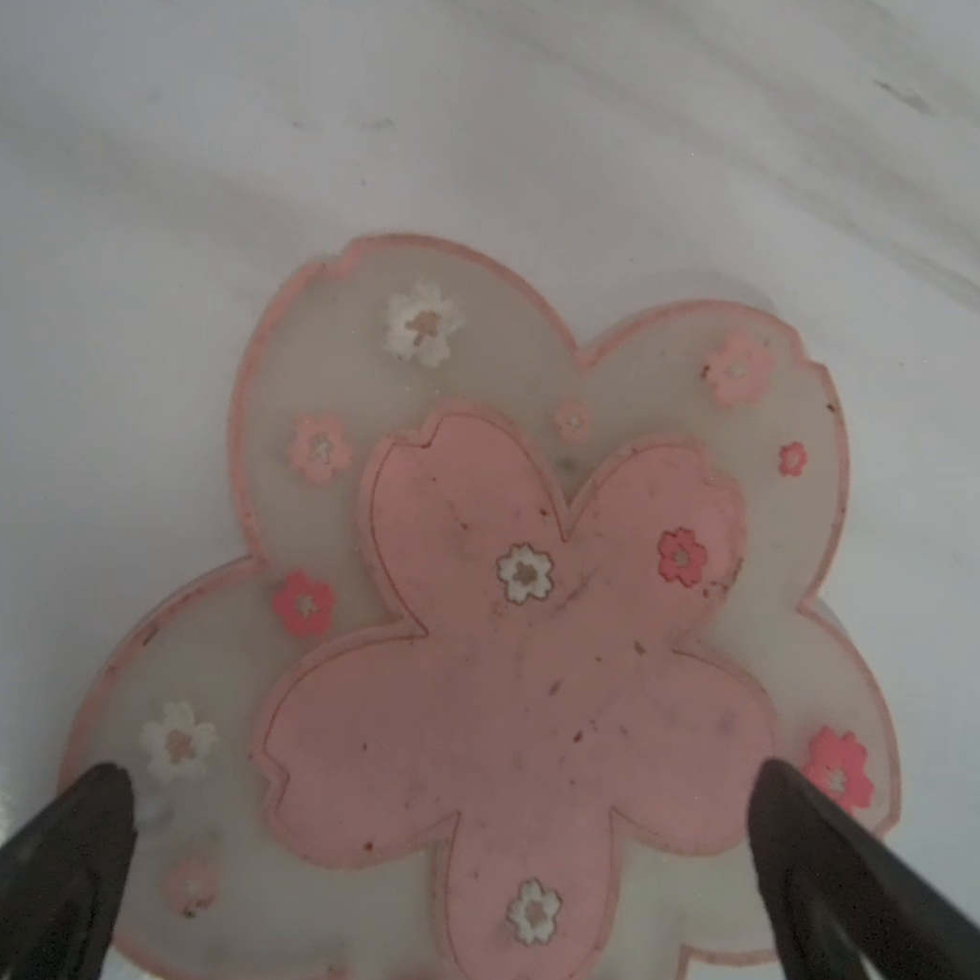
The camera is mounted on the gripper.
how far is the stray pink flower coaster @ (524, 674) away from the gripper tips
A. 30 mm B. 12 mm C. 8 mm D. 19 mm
A. 30 mm

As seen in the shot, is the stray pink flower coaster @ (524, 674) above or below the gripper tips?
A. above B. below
A. above

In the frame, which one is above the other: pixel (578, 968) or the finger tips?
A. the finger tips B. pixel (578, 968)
A. the finger tips

